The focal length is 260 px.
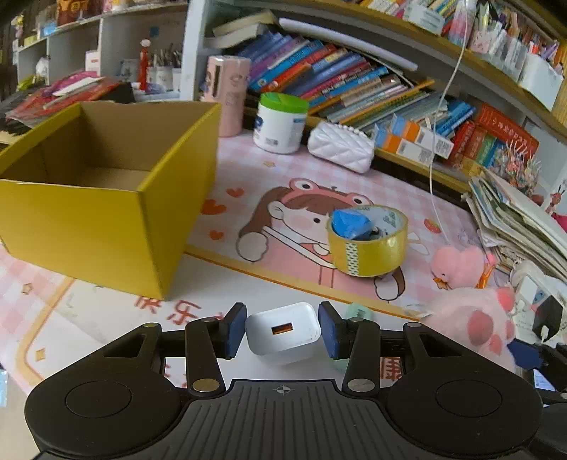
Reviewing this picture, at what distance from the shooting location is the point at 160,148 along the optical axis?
0.334 metres

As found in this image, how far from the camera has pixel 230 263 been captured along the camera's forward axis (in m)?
0.271

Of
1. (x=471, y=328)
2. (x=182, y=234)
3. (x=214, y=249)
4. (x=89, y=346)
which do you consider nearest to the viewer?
(x=471, y=328)

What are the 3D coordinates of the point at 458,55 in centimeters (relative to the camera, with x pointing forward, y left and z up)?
(34.7, -35.6, 38.6)

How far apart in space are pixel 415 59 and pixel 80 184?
72.7 cm

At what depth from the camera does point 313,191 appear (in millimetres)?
404

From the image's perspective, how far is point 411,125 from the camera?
475 mm

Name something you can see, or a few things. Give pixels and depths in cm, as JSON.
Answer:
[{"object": "white charger", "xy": [282, 332], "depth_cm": 13.4}, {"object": "yellow box", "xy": [103, 212], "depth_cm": 15.5}]

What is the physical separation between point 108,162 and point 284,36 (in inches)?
18.16

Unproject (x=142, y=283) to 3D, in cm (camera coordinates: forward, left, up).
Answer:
(20.6, 12.4, -3.5)

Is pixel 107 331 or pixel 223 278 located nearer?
pixel 107 331

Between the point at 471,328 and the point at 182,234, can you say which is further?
the point at 182,234

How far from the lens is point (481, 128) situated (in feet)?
1.627

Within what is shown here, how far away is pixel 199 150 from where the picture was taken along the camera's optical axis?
0.253 meters

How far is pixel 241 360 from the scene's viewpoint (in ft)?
0.656

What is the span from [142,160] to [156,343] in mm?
356

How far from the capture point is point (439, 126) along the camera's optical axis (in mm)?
503

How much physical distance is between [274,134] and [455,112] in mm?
437
